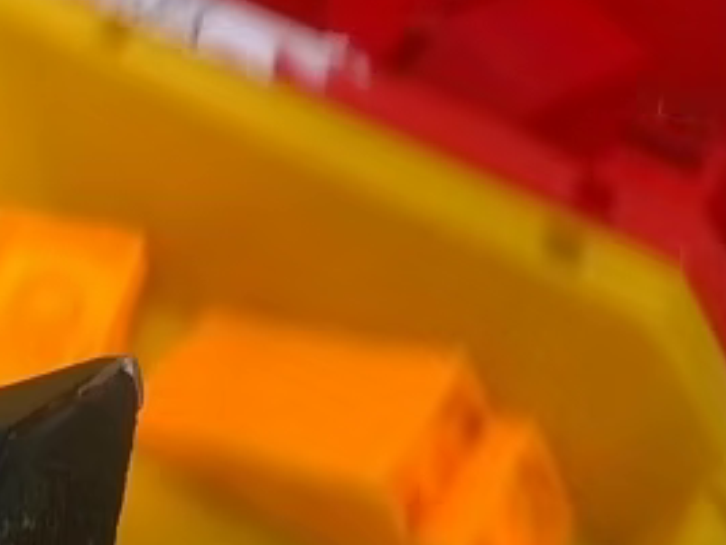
In this picture, how far from the camera is point (155, 82)? Use centimeters.
Answer: 19.1
In this picture, how far from the camera is point (60, 475)? Use centimeters.
Answer: 8.2
In this picture, how far from the camera is point (467, 424)? Use centimeters.
Answer: 19.1
In this picture, how far from the camera is point (269, 90)? Use centimeters.
Answer: 18.7
In this picture, how far from the camera is point (675, 467)? Use centimeters.
Answer: 17.8
In this picture, how far from the camera is point (586, 307)? Use centimeters.
Answer: 16.6
Report the depth value at point (33, 527). Use centimeters.
Answer: 7.6
Straight-line distance, point (586, 307) to point (467, 424)? Use centimeters.
Answer: 3.7
